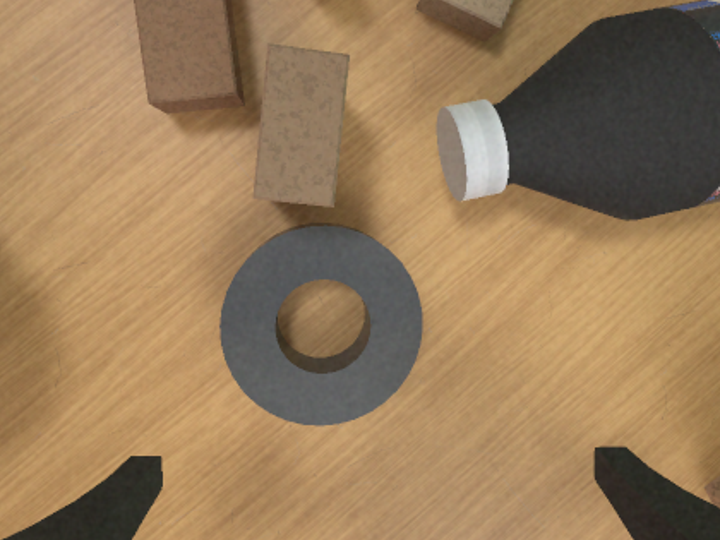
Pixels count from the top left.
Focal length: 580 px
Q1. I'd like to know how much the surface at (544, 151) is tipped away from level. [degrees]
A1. About 34°.

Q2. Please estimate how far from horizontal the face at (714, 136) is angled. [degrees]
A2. About 16°.

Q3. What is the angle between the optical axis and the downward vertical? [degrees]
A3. About 10°.

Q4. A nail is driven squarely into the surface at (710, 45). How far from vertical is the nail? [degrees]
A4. About 28°.

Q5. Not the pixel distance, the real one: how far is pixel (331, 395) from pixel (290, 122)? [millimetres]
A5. About 97 mm.

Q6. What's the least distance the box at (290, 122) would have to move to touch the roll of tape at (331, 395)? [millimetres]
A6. About 7 mm.

